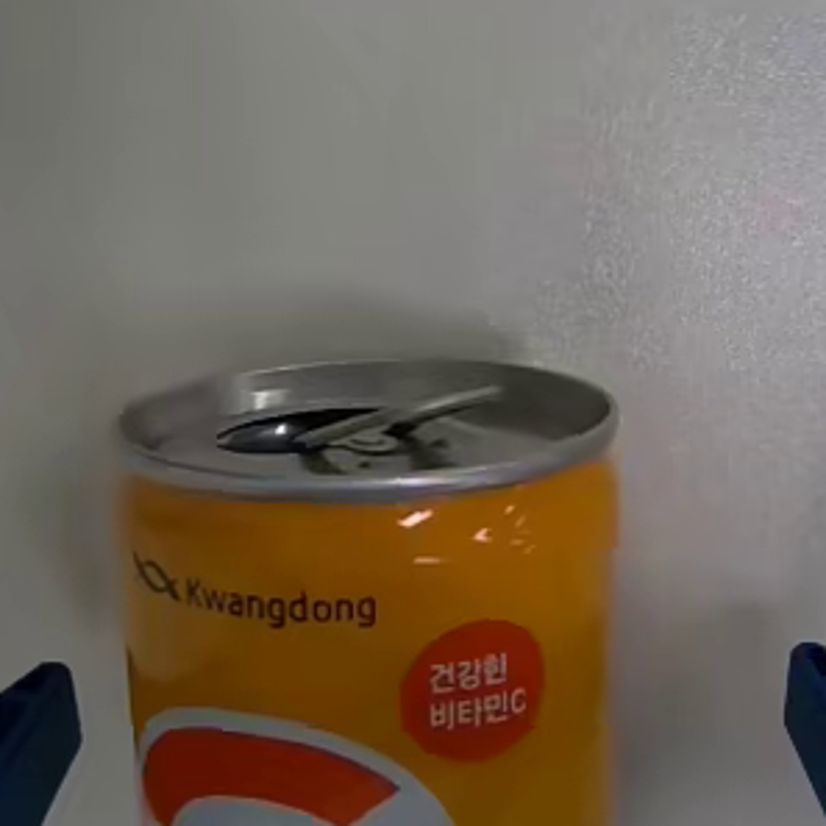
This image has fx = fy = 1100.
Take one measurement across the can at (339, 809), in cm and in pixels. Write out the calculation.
Physical size ≈ 4.7 cm
Edges: (143, 809), (607, 809)
Size in pixels = 607 - 143 = 464 px
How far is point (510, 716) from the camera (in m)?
0.10
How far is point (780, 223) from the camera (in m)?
0.13
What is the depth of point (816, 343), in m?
0.14
